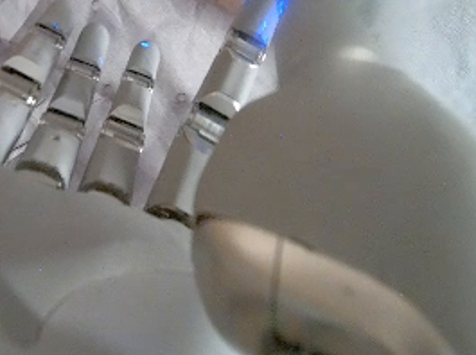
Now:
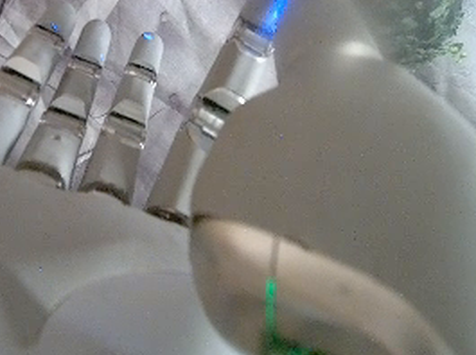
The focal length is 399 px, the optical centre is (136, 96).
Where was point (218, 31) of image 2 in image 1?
[151, 21]
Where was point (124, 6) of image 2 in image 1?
out of view
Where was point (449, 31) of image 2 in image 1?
[367, 22]
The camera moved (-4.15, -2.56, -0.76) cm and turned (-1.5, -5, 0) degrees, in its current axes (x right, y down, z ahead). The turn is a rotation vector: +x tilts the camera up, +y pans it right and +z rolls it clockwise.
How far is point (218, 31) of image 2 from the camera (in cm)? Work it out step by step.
In image 1: (151, 21)
Lens distortion: small, but non-square pixels can throw off triangulation
Depth ≈ 51.1 cm
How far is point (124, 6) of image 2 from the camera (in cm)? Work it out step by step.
In image 1: out of view, so can't triangulate
Depth ≈ 49.0 cm
